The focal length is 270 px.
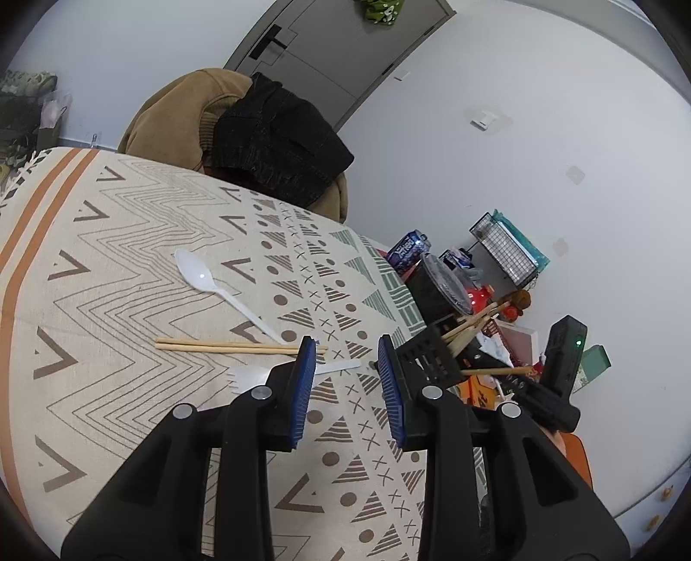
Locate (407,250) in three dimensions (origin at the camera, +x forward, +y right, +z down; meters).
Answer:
(0.577, 0.137, -0.057)

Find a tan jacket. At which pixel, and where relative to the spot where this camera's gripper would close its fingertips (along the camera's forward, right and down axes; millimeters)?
[173,112], offset (185, -292, -312)

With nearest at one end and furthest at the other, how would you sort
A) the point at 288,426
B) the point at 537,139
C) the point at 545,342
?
1. the point at 288,426
2. the point at 545,342
3. the point at 537,139

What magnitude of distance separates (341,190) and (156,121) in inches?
17.34

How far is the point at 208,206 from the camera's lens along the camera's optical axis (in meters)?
0.327

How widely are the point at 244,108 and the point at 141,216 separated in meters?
0.278

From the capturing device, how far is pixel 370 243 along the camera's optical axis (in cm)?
67.5

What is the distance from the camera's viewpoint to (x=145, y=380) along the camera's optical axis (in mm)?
150

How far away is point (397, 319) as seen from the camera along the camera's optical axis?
1.543 ft

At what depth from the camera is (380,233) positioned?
1.285 meters

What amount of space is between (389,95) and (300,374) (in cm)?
174.3

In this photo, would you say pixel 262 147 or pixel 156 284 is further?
pixel 262 147

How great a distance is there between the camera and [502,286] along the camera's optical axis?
2.723 feet

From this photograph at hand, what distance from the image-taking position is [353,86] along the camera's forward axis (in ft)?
4.568

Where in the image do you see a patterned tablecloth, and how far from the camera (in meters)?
(143,242), 0.219 meters

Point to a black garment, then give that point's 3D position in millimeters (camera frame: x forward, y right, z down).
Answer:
[277, 143], at (472, -137, -267)

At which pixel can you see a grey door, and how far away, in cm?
[328,48], 111.7 cm

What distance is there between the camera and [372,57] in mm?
1244

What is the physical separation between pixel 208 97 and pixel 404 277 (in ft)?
1.816

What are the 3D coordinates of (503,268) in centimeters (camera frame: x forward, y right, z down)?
(72.6, 49.4, -2.6)

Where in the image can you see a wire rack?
(505, 250)

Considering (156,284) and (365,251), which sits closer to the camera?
(156,284)
